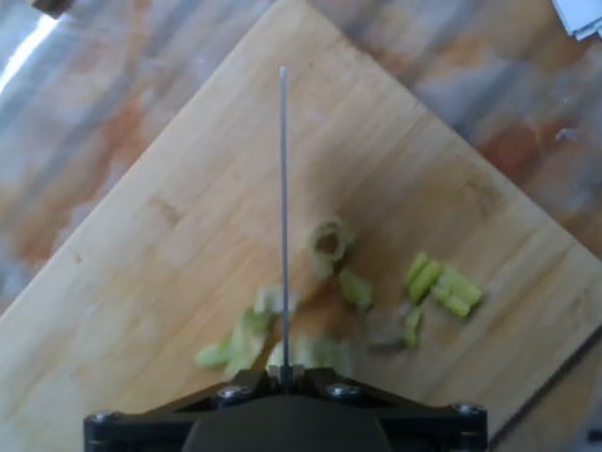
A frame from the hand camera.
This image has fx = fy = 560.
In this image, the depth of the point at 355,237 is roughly 29.5 centimeters.
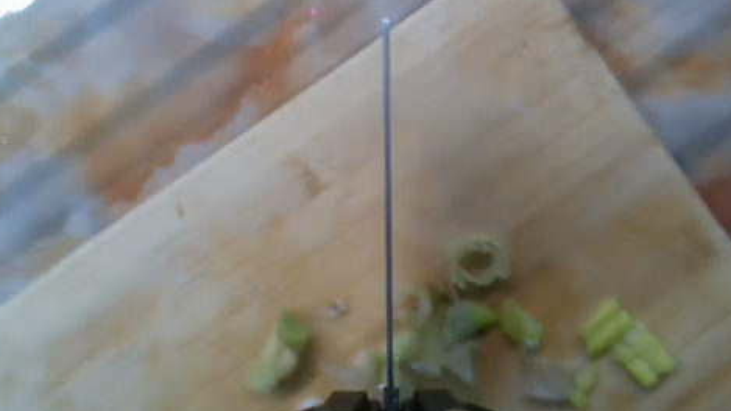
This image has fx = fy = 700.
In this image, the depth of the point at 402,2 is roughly 31.0 centimeters.
